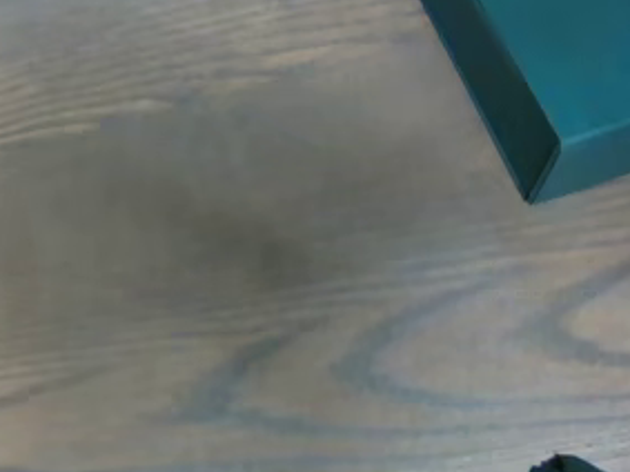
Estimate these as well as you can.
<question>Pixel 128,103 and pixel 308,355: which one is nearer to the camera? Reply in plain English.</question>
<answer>For pixel 128,103 versus pixel 308,355, closer to the camera is pixel 308,355.</answer>
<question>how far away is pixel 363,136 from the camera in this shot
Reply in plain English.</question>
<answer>In camera coordinates, pixel 363,136 has a depth of 20 inches.</answer>
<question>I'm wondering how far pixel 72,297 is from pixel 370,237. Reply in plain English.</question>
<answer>Going straight from pixel 370,237 to pixel 72,297 covers 8 inches.</answer>
